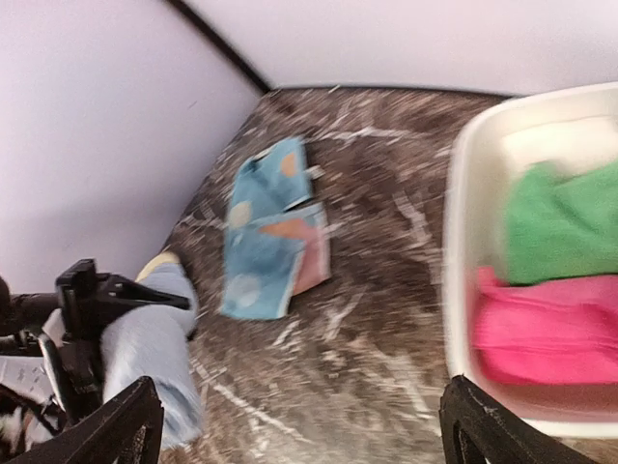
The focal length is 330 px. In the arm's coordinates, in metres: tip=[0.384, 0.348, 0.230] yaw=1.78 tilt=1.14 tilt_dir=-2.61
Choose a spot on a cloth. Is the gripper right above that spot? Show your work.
Cloth: at (550, 333)
Where the gripper would land: (446, 407)
Gap right in the picture ≈ 0.095 m
Gap up in the picture ≈ 0.031 m
Picture right, in the arm's axes = (cos(yaw), sin(yaw)) = (cos(1.78), sin(1.78)) = (-0.208, 0.978)
Picture up, in the arm's axes = (-sin(yaw), cos(yaw)) = (-0.978, -0.208)
Move = gap right × picture right + gap up × picture up = 0.095 × (-0.208, 0.978) + 0.031 × (-0.978, -0.208) = (-0.050, 0.086) m
Goal = tip + move = (0.384, 0.348) + (-0.050, 0.086) = (0.334, 0.434) m
Distance to move = √((-0.050)² + 0.086²) = 0.099 m
Lined up (within 0.02 m)? 0.099 ≥ 0.02, so no
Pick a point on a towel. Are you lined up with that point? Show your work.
Towel: at (275, 253)
Where the gripper would land: (446, 407)
Gap right in the picture ≈ -0.175 m
Gap up in the picture ≈ 0.205 m
Picture right, in the arm's axes = (cos(yaw), sin(yaw)) = (cos(1.78), sin(1.78)) = (-0.208, 0.978)
Picture up, in the arm's axes = (-sin(yaw), cos(yaw)) = (-0.978, -0.208)
Move = gap right × picture right + gap up × picture up = -0.175 × (-0.208, 0.978) + 0.205 × (-0.978, -0.208) = (-0.164, -0.214) m
Goal = tip + move = (0.384, 0.348) + (-0.164, -0.214) = (0.220, 0.134) m
Distance to move = √((-0.164)² + (-0.214)²) = 0.270 m
Lined up (within 0.02 m)? 0.270 ≥ 0.02, so no
